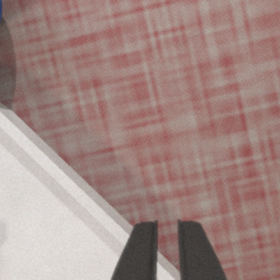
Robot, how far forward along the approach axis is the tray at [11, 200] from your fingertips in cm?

approx. 10.2 centimetres

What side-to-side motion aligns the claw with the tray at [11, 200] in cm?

left 10.2 centimetres

